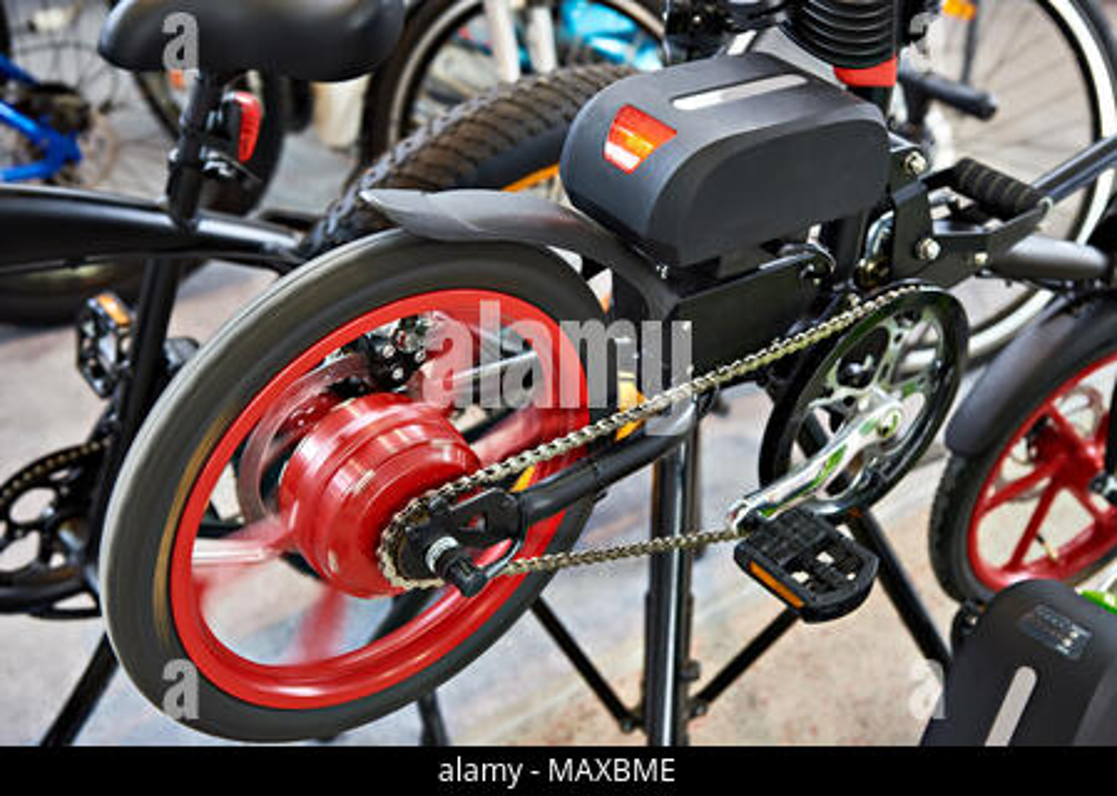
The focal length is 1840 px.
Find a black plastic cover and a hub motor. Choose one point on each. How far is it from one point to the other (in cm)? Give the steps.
Black plastic cover: pixel (727, 157), depth ≈ 121.6 cm
Hub motor: pixel (364, 483), depth ≈ 127.0 cm
Offset across the image ≈ 32.9 cm
Depth offset = 127.0 − 121.6 = 5.4 cm
Total distance = √(offset across the image² + depth offset²) = √(32.9² + 5.4²) = 33.3 cm
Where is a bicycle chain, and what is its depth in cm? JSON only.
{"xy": [603, 431], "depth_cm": 131.6}
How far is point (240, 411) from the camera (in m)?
1.203
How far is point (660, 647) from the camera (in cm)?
156.6
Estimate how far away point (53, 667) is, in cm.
189.3
